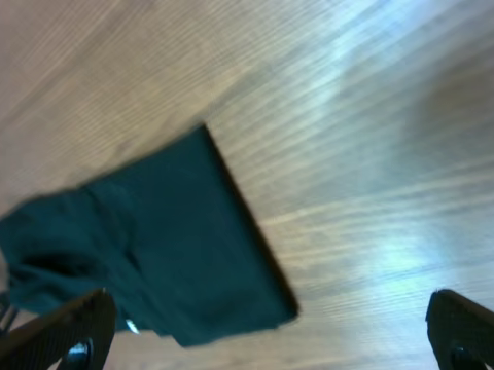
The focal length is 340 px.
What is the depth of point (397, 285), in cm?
27.8
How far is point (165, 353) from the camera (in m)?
0.453
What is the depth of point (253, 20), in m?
0.240
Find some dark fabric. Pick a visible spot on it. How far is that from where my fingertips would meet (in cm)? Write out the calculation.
Where the fingertips would meet: at (269, 306), depth: about 9.5 cm
Dark fabric: at (146, 234), depth: about 36.8 cm
Ahead = object depth - fingertip depth = 36.8 - 9.5 = 27.3 cm
Right of the fingertips: about -13.7 cm
Down from the fingertips: about 2.2 cm
Distance = sqrt(ahead^2 + right^2 + down^2) = sqrt(27.3^2 + (-13.7)^2 + 2.2^2) = 30.6 cm
